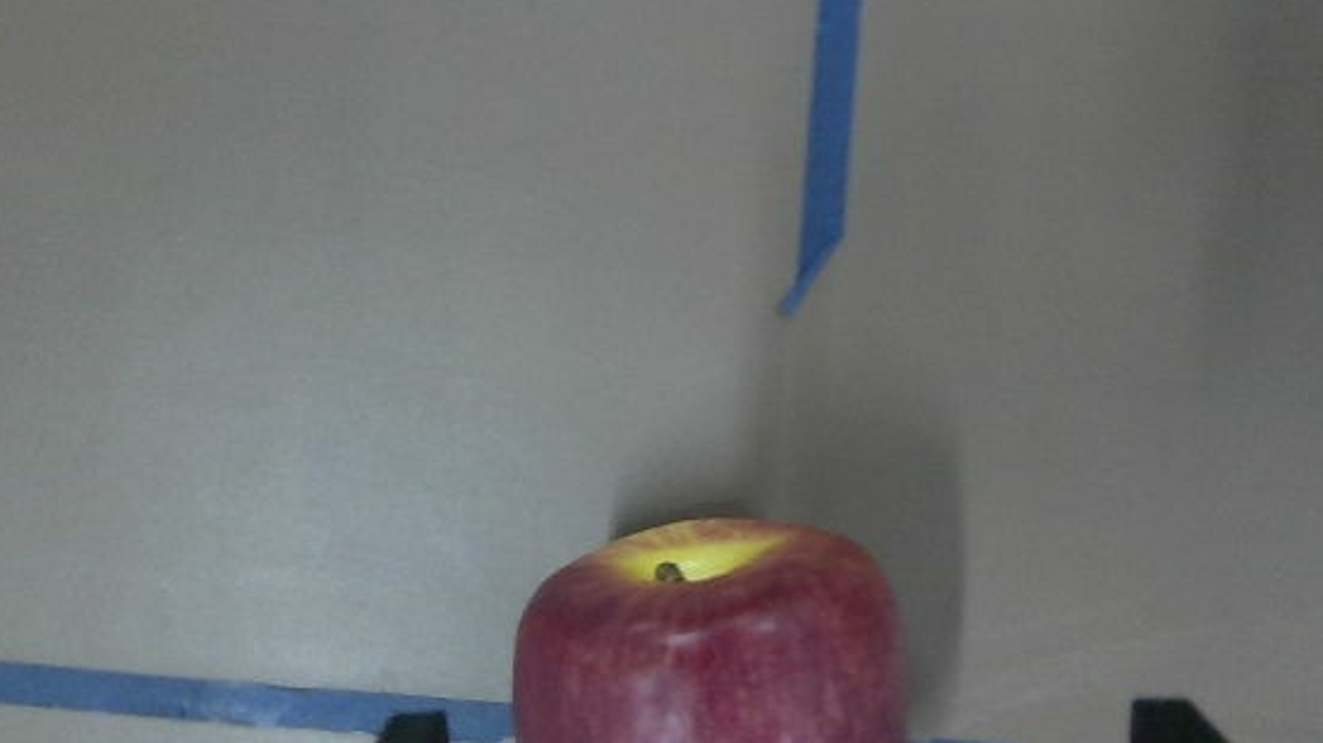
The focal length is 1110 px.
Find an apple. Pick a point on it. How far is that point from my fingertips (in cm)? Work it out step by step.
Where the fingertips would meet: pixel (781, 729), depth ≈ 16.0 cm
Apple: pixel (708, 665), depth ≈ 19.4 cm
Forward = object depth - fingertip depth = 19.4 - 16.0 = 3.4 cm
Right of the fingertips ≈ -1.0 cm
Down from the fingertips ≈ 0.1 cm
Distance = √(forward² + right² + down²) = √(3.4² + (-1.0)² + 0.1²) = 3.5 cm
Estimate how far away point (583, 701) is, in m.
0.199
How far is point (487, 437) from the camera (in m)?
0.255
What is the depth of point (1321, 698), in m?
0.249
